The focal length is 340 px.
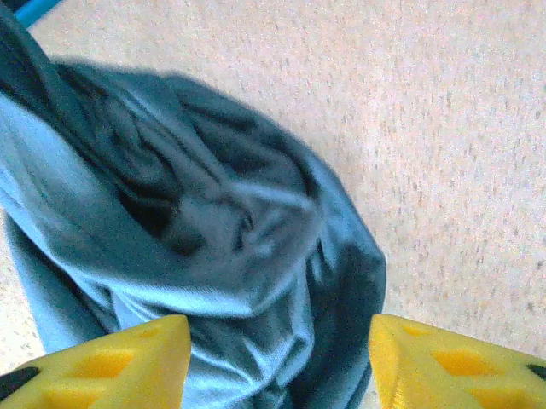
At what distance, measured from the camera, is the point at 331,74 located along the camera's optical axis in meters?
0.345

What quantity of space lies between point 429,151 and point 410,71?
0.321 feet

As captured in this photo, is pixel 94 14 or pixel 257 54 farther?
pixel 94 14

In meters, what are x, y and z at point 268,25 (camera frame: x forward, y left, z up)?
(0.404, 0.007, 0.223)

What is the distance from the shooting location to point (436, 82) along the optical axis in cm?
31.5

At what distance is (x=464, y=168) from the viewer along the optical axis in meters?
0.269

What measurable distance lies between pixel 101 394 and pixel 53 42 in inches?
22.98

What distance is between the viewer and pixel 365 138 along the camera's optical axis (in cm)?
30.1

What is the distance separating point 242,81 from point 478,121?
0.770 feet

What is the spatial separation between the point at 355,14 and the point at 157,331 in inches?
16.30

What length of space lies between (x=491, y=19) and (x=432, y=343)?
39.6cm

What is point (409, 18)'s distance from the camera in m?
0.362

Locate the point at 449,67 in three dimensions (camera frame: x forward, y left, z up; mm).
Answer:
(320, -169, 136)

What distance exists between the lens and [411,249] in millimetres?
248

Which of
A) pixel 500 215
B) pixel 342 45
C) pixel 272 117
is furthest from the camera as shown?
pixel 342 45

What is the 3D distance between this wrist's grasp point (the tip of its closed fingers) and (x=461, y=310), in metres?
0.183

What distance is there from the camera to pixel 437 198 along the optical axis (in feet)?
0.859

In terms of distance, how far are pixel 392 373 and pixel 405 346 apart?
0.47 inches

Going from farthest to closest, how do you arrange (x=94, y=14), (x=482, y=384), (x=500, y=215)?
1. (x=94, y=14)
2. (x=500, y=215)
3. (x=482, y=384)

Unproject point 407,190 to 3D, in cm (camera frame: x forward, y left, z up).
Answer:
(27.0, -10.8, 1.4)

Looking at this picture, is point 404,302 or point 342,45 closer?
point 404,302

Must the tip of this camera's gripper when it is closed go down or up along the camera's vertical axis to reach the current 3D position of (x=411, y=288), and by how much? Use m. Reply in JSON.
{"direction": "down", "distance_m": 0.022}

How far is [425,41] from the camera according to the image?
0.342 meters

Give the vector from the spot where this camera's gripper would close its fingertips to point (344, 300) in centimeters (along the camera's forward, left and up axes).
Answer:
(12.4, -4.4, -2.6)

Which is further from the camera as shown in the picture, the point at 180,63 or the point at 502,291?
the point at 180,63

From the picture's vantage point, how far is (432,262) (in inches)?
9.46

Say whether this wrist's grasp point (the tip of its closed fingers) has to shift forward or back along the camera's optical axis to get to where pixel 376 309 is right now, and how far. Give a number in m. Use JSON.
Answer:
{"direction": "forward", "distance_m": 0.119}
